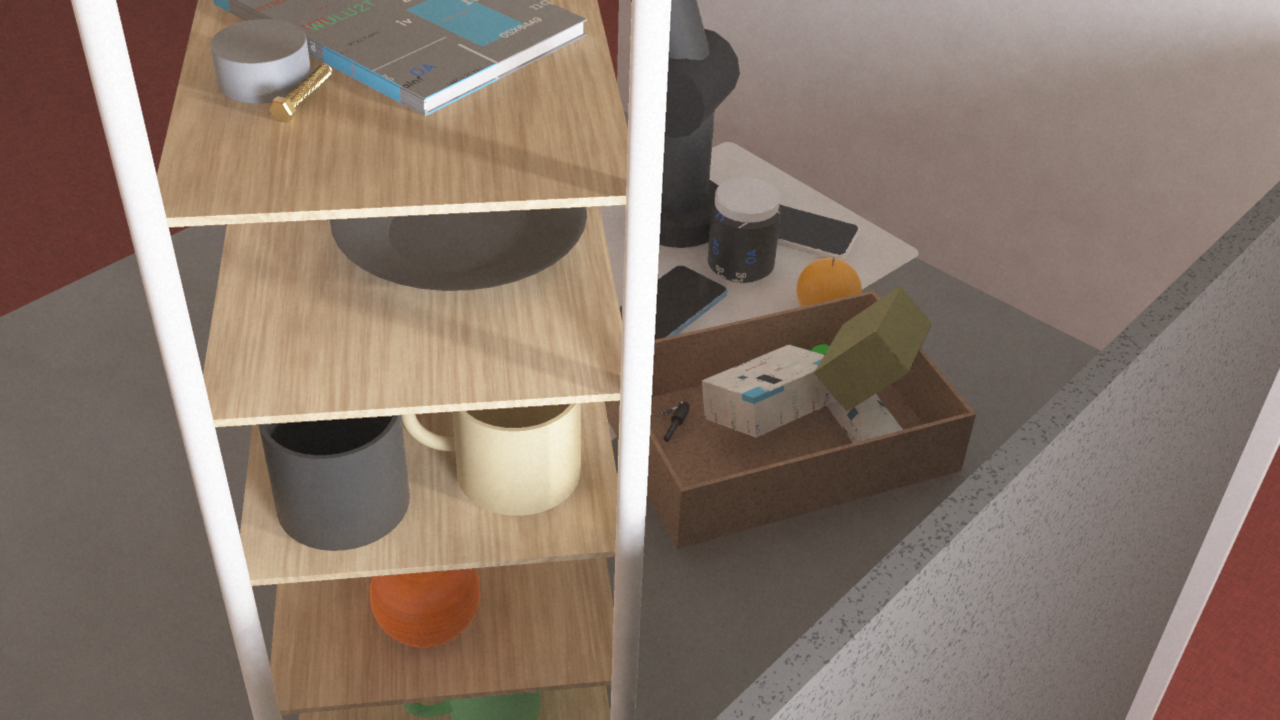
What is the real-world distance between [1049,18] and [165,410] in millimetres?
1048

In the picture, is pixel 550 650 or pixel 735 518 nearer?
pixel 550 650

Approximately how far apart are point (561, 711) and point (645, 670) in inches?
3.24

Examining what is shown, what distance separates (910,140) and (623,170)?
1.128m

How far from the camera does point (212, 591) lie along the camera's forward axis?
1.209 metres

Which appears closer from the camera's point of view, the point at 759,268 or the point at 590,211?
the point at 590,211

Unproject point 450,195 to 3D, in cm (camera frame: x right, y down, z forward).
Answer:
(-9.7, -8.4, 70.8)

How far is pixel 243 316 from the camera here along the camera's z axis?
84.3 cm

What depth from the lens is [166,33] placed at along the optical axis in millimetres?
3665

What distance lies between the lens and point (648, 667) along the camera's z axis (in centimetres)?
116.2

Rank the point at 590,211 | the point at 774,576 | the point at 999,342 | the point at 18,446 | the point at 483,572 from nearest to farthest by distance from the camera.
the point at 590,211
the point at 483,572
the point at 774,576
the point at 18,446
the point at 999,342

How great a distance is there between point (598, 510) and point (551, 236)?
183 millimetres

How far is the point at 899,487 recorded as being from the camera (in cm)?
133.0

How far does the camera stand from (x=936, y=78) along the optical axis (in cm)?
171.1

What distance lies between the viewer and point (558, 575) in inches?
41.36

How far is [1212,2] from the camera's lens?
4.692 ft

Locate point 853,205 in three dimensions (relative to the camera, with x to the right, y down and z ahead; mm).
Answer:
(293, -212, 1906)
